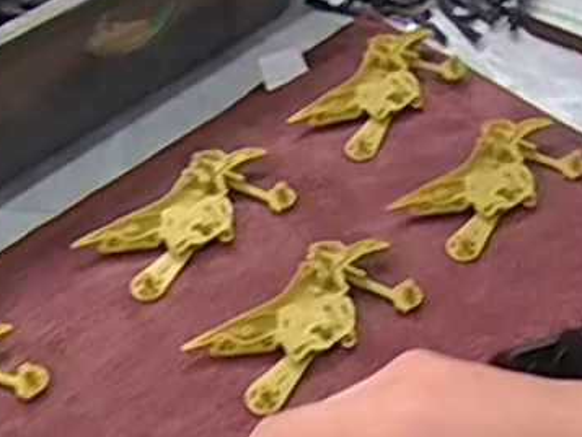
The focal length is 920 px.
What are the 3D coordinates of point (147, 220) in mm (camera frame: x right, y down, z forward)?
(-72, 1, 468)

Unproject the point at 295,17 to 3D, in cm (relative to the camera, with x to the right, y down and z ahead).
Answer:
(0.3, -13.0, 59.5)

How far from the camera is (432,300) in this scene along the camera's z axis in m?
0.442

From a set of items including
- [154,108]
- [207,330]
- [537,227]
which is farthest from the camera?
[154,108]

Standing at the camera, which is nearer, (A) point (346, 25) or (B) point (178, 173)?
(B) point (178, 173)

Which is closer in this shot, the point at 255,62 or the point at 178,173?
the point at 178,173

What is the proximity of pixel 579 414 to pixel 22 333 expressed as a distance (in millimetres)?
270

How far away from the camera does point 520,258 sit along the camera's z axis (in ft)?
1.523

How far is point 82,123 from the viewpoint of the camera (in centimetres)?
52.5

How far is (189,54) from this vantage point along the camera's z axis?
0.551 m

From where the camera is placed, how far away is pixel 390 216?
1.567ft

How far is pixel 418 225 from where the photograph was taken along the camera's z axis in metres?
0.473

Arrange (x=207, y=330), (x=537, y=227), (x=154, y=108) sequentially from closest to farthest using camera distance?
(x=207, y=330), (x=537, y=227), (x=154, y=108)

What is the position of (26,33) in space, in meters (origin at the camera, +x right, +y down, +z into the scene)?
(-0.127, -0.089, 0.448)

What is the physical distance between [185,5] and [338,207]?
146mm

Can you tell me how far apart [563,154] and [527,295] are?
0.101 meters

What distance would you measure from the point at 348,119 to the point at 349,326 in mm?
144

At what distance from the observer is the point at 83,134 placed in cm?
52.6

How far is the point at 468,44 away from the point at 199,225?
0.726ft

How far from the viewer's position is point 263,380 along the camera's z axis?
413 millimetres

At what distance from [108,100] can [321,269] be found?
0.556ft

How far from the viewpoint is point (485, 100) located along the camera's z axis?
0.537 meters

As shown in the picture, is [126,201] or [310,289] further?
[126,201]
